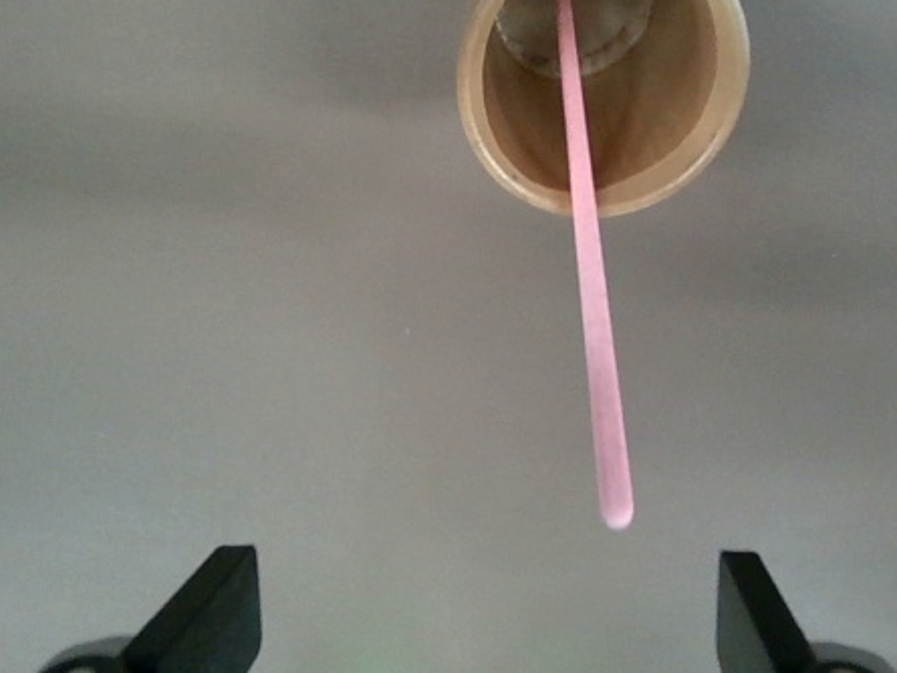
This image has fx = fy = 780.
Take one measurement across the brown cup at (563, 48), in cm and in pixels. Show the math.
Real span ≈ 7.9 cm
Endpoints: (465, 32), (745, 78)
Span in pixels = √((745 - 465)² + (78 - 32)²) = 284 px
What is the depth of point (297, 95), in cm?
34.0
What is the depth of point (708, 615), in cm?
54.2
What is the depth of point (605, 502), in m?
0.18
